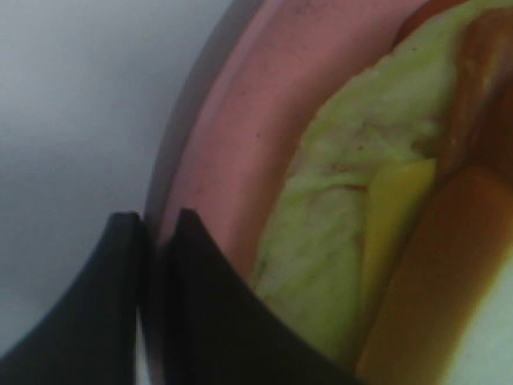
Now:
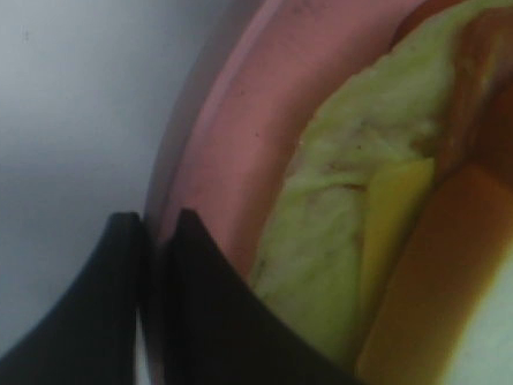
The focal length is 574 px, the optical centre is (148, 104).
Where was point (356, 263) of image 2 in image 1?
moved
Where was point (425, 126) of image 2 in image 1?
moved
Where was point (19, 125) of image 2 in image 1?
[195, 49]
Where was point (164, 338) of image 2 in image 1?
on the gripper
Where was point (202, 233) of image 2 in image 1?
on the gripper
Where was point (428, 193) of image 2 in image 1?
moved
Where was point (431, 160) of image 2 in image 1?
moved
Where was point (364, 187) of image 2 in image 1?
moved
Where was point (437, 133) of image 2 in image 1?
moved
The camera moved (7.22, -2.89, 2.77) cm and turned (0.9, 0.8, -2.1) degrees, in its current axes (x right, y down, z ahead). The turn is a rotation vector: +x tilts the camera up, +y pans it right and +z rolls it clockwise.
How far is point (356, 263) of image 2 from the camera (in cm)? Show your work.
In image 1: it moved, so can't triangulate
Depth ≈ 12.1 cm
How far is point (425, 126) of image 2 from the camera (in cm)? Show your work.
In image 1: it moved, so can't triangulate
Depth ≈ 11.9 cm
